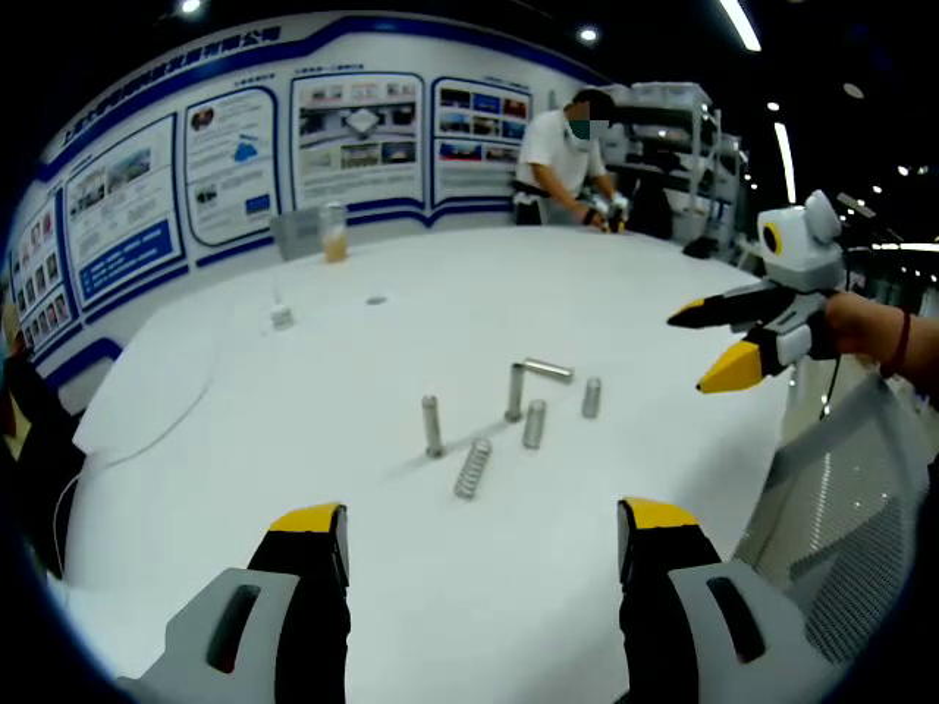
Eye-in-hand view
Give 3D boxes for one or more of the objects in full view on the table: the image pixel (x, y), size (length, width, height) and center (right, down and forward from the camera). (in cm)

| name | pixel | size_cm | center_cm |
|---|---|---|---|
| metal pin | [435, 448] | [1.2, 0.8, 5.8] | [-2.8, 6.2, 23.3] |
| metal pin | [534, 427] | [4.2, 1.6, 1.5] | [5.8, 6.5, 26.9] |

